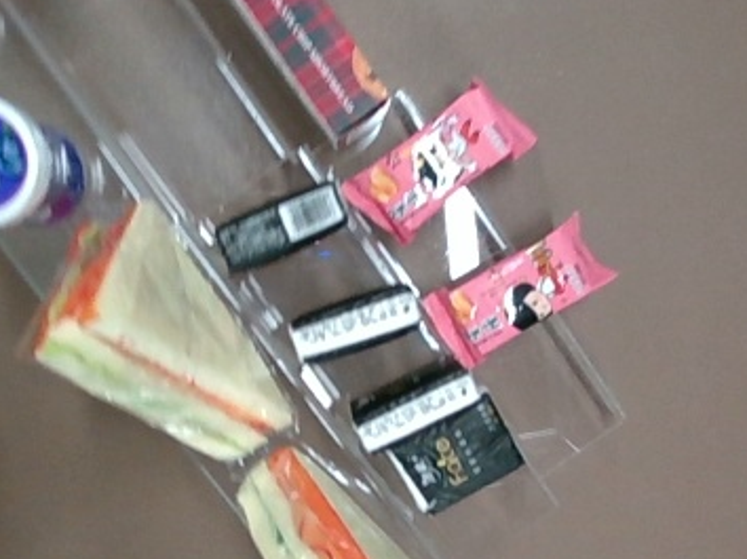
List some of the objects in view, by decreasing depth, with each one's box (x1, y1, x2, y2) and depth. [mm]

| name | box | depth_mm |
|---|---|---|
| pink candy packet | [422, 213, 616, 369] | 541 |
| pink candy packet | [342, 82, 536, 245] | 524 |
| black small box | [217, 184, 348, 274] | 445 |
| wrapped sandwich | [34, 205, 293, 460] | 342 |

